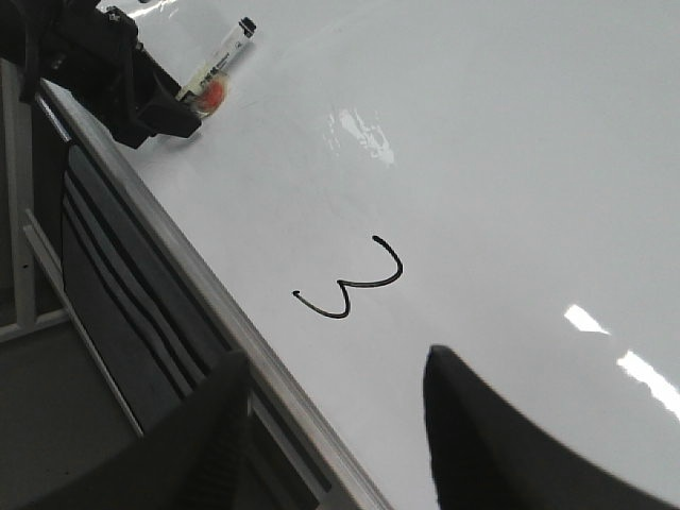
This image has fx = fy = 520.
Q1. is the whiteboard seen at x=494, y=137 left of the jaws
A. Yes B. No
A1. B.

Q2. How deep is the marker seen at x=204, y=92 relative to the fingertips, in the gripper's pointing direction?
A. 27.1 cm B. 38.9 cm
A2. B.

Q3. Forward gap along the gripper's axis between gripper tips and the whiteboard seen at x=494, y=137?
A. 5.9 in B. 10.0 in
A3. B.

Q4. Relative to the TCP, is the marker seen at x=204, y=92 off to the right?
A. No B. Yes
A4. A.

